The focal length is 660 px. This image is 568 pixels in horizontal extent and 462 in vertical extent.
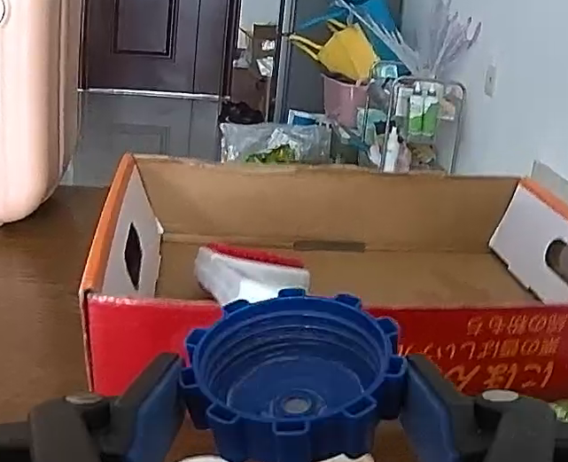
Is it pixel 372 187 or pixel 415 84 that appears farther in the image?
pixel 415 84

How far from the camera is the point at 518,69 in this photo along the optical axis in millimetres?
1690

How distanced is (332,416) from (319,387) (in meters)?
0.019

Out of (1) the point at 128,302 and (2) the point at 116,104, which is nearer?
(1) the point at 128,302

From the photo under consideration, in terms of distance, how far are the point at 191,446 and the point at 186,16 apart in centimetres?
457.1

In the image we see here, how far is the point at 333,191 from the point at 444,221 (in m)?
0.101

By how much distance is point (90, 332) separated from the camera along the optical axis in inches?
11.43

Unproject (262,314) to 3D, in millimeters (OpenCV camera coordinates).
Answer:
(-5, 20, 157)

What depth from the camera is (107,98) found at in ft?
14.624

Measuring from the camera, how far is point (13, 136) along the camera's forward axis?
1.537ft

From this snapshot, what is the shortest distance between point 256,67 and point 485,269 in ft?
12.503

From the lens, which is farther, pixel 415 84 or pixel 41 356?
pixel 415 84

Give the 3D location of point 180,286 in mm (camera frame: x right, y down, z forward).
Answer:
(-71, 38, 452)

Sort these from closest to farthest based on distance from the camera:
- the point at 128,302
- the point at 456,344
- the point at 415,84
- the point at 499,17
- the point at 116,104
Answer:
the point at 128,302 → the point at 456,344 → the point at 499,17 → the point at 415,84 → the point at 116,104

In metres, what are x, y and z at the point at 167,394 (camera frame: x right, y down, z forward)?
(-0.023, 0.032, 0.125)

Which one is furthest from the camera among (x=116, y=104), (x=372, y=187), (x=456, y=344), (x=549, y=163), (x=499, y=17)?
(x=116, y=104)

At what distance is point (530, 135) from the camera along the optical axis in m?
1.618

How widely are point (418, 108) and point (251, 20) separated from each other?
2.926m

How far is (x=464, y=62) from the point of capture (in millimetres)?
2120

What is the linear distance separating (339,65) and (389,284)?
229.4 centimetres

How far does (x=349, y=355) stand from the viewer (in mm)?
151

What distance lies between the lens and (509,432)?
93mm

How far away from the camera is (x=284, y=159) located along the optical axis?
2669 millimetres
